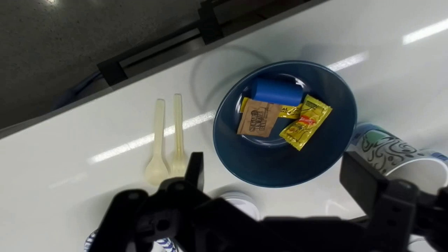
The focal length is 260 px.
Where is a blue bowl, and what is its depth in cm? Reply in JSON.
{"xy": [261, 159], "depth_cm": 38.4}
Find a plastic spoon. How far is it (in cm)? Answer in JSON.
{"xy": [156, 172], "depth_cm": 40.9}
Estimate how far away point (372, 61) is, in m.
0.346
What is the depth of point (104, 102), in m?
0.356
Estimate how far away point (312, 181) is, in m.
0.446
